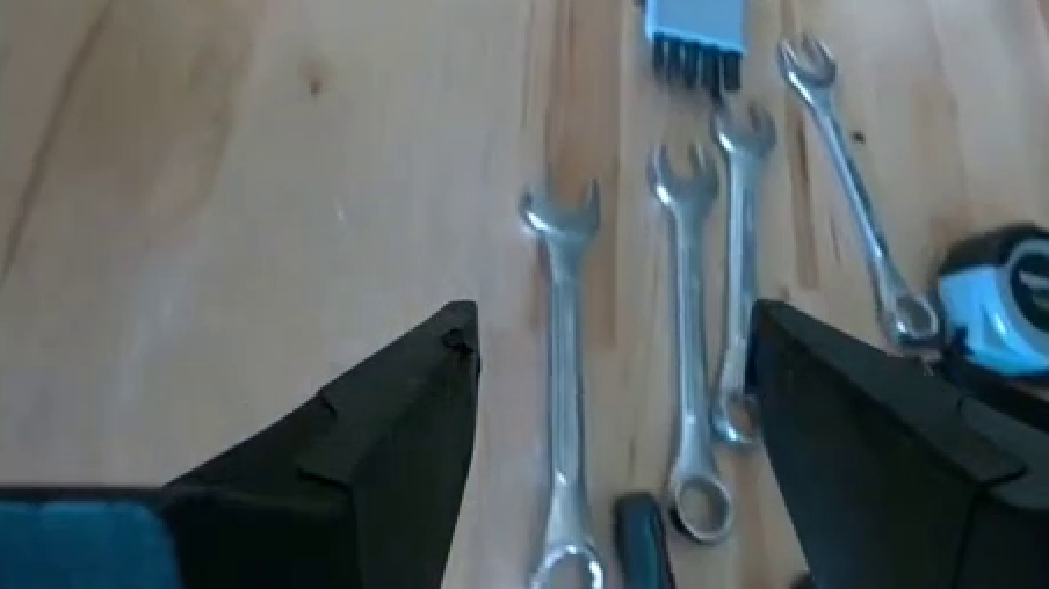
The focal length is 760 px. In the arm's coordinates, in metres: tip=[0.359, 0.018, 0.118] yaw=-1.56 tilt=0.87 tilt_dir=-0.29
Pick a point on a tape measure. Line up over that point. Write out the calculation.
Tape measure: pixel (1024, 302)
Going straight down, the gripper lands at: (452, 461)
Gap right in the picture ≈ 0.212 m
Gap up in the picture ≈ 0.063 m
Picture right, in the arm's axes = (cos(yaw), sin(yaw)) = (cos(-1.56), sin(-1.56)) = (0.011, -1.000)
Picture up, in the arm's axes = (-sin(yaw), cos(yaw)) = (1.000, 0.011)
Move = gap right · picture right + gap up · picture up = 0.212 · (0.011, -1.000) + 0.063 · (1.000, 0.011) = (0.065, -0.211) m
Goal = tip + move = (0.359, 0.018) + (0.065, -0.211) = (0.424, -0.193) m
Length of the move = √(0.065² + (-0.211)²) = 0.221 m
Lined up before the move (within 0.02 m)? 0.221 ≥ 0.02, so no
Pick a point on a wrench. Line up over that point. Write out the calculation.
Wrench: pixel (699, 499)
Going straight down, the gripper lands at: (452, 461)
Gap right in the picture ≈ 0.080 m
Gap up in the picture ≈ -0.008 m
Picture right, in the arm's axes = (cos(yaw), sin(yaw)) = (cos(-1.56), sin(-1.56)) = (0.011, -1.000)
Picture up, in the arm's axes = (-sin(yaw), cos(yaw)) = (1.000, 0.011)
Move = gap right · picture right + gap up · picture up = 0.080 · (0.011, -1.000) + (-0.008) · (1.000, 0.011) = (-0.007, -0.080) m
Goal = tip + move = (0.359, 0.018) + (-0.007, -0.080) = (0.352, -0.062) m
Length of the move = √((-0.007)² + (-0.080)²) = 0.080 m
Lined up before the move (within 0.02 m)? 0.080 ≥ 0.02, so no
